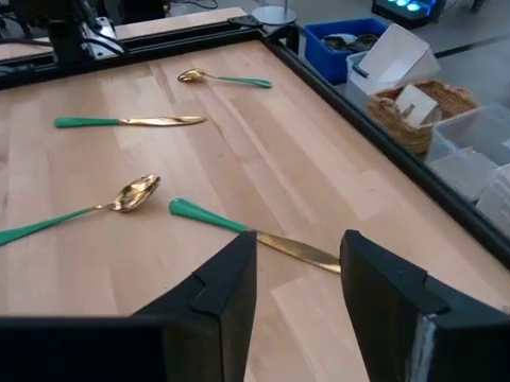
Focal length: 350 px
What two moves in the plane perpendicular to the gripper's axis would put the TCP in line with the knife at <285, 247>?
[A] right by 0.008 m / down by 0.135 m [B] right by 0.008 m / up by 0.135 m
[A] right by 0.008 m / down by 0.135 m
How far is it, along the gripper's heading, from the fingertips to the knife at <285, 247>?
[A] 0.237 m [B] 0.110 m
[A] 0.237 m
